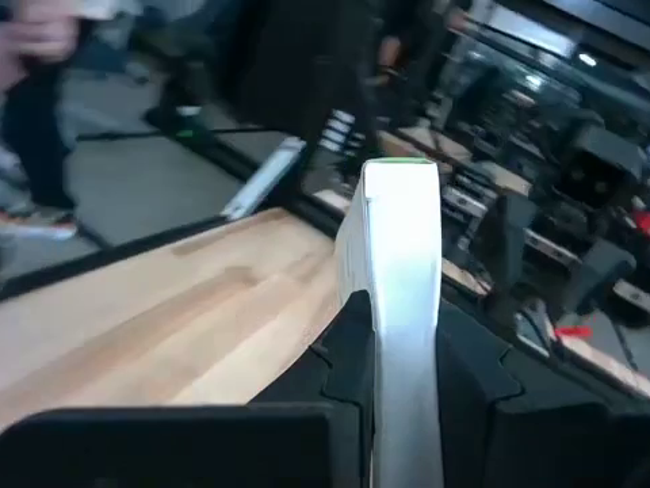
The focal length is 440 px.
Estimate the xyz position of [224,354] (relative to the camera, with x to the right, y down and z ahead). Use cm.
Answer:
(-8.3, 9.2, 37.7)

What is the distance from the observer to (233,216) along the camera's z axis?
1.924ft

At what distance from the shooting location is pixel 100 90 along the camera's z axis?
3185 mm

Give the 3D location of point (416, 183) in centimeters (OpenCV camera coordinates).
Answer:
(1.9, -1.3, 9.1)

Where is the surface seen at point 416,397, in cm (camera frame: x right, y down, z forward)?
(1.7, 2.9, 8.2)

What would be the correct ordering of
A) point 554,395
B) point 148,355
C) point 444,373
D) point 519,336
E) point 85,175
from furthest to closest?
point 85,175 > point 519,336 > point 148,355 > point 444,373 > point 554,395

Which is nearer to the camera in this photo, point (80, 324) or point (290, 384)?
point (290, 384)

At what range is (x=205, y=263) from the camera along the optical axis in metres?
0.476

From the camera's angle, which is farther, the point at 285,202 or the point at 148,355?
the point at 285,202

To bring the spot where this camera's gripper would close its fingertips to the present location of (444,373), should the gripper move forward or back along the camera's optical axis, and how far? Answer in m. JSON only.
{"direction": "back", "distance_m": 0.028}

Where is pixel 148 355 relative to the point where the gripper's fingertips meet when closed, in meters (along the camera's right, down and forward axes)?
(-0.153, 0.067, 0.238)

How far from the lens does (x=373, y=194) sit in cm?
9.0

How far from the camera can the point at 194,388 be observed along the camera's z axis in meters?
0.336

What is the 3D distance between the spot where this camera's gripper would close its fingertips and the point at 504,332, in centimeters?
53.9

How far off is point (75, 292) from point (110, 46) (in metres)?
2.608

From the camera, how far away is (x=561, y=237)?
0.314m

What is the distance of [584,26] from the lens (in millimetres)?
3287

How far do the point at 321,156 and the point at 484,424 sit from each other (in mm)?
622

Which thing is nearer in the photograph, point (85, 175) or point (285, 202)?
point (285, 202)

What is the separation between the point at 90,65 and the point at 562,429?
2872 mm

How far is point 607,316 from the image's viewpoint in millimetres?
319

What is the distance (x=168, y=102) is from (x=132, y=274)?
16.35 inches

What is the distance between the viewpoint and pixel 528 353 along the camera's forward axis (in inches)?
22.76

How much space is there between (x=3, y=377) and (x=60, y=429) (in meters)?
0.317

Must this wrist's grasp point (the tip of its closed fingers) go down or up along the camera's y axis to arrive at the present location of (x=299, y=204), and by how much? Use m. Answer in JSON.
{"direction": "up", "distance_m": 0.078}

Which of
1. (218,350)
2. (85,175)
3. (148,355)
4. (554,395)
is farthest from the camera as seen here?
(85,175)

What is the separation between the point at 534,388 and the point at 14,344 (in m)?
0.348
